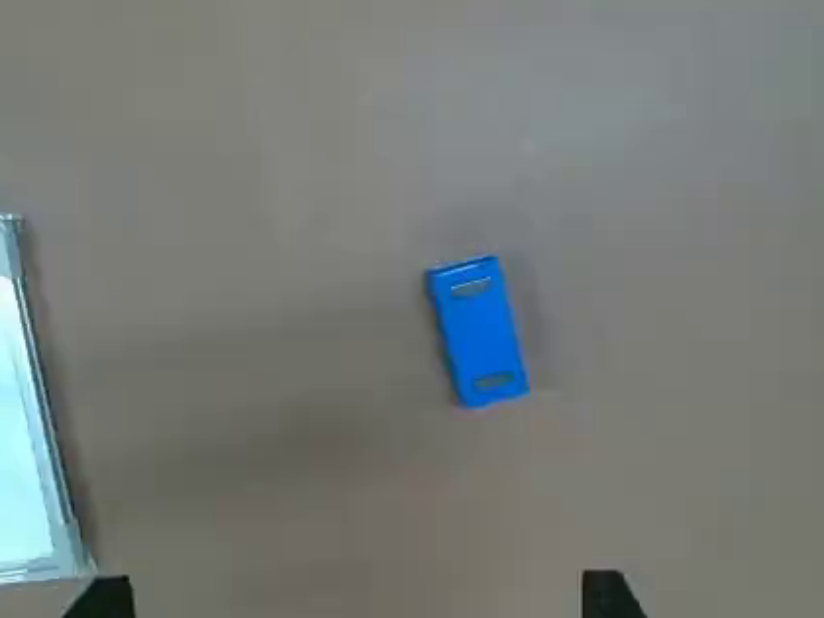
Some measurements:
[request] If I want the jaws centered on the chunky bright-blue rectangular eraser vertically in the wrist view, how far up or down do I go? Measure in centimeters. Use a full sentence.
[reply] Aligning the fingers with the chunky bright-blue rectangular eraser, as seen in the wrist camera, takes a vertical move of 2.3 centimetres up.
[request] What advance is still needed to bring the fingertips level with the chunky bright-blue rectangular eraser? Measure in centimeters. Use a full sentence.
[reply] For the fingertips to be even with the chunky bright-blue rectangular eraser, the arm must advance 41.4 centimetres.
